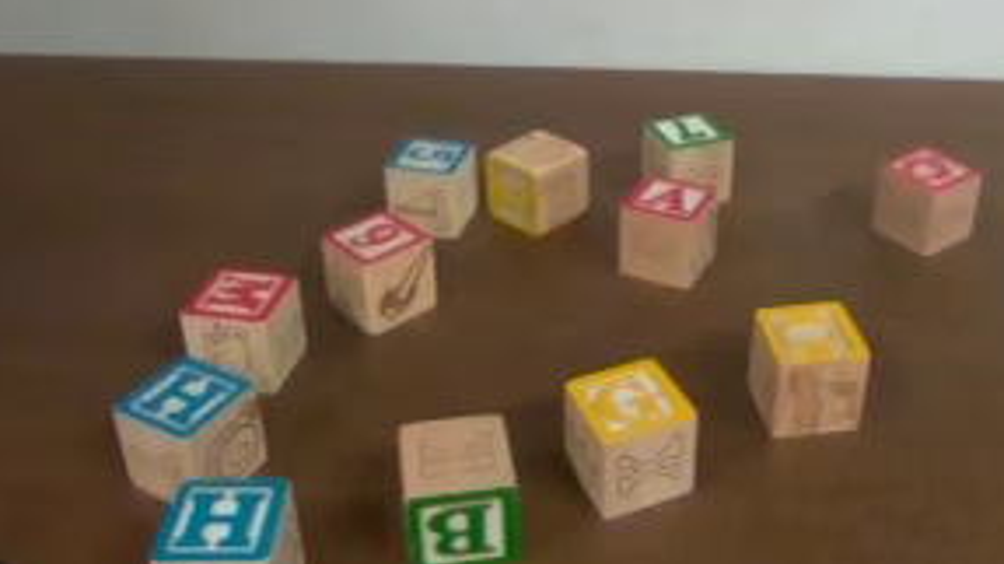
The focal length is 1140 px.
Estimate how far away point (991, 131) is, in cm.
56.6
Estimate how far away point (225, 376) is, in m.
0.343
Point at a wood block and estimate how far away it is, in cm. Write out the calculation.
Position in the image: (631, 418)
Edges: (612, 367), (653, 505)
Size in pixels = √((653 − 612)² + (505 − 367)²) = 144 px
Real size ≈ 4.2 cm
Depth = focal length × real size ÷ size in pixels = 1140 × 4.2 ÷ 144 = 33.2 cm
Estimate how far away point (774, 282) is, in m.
0.448
